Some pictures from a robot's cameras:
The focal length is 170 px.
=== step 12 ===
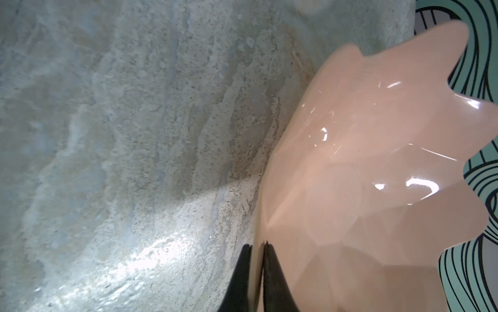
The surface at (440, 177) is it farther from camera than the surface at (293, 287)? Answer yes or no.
Yes
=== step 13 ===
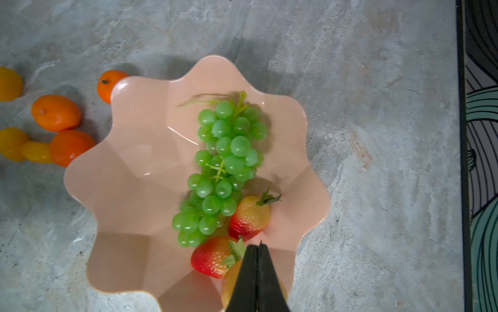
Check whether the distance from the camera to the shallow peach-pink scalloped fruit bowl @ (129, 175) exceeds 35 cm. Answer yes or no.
No
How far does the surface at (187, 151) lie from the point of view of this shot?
23.1 cm
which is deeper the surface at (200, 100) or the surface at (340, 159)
The surface at (340, 159)
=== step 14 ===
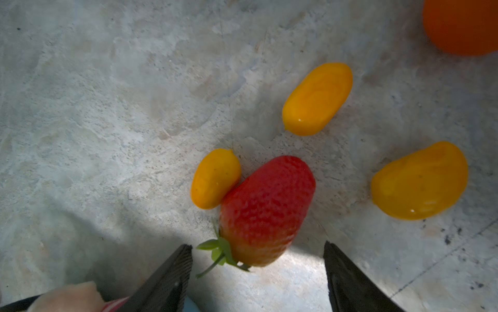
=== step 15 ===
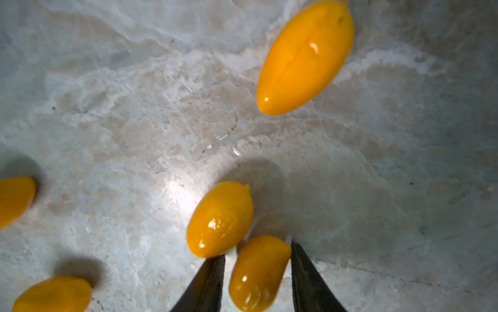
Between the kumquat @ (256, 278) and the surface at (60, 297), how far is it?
11.0 cm
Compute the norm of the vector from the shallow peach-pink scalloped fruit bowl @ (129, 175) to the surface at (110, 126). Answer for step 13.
8.1 cm
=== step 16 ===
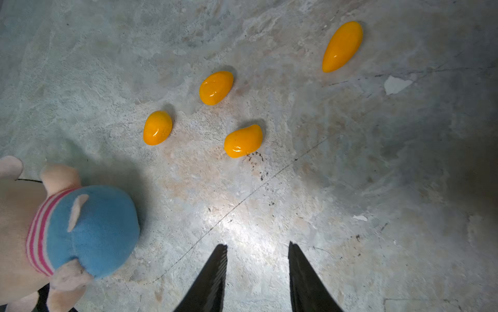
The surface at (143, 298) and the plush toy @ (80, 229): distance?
11.9 cm
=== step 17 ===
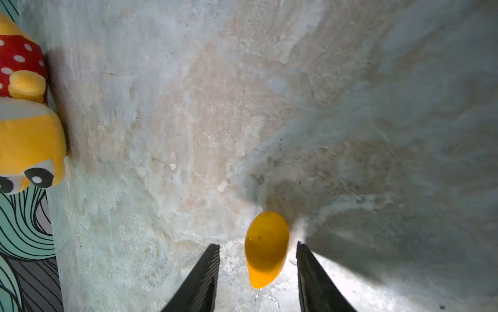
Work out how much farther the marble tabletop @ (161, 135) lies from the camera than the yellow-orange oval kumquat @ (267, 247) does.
6.1 cm
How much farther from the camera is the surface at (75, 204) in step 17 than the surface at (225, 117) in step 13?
9.9 cm
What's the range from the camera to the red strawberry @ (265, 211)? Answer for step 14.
8.3 cm
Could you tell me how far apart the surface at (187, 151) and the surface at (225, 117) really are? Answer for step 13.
8.4 cm
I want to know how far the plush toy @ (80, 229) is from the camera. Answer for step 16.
15.2 cm
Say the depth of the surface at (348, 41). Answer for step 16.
14.0 cm
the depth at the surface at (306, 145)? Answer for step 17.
9.5 cm
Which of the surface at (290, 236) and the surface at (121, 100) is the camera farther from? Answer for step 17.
The surface at (121, 100)
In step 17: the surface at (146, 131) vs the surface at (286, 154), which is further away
The surface at (146, 131)
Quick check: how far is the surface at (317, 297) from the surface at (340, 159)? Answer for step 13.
18.0 cm
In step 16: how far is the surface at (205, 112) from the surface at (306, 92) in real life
10.7 cm
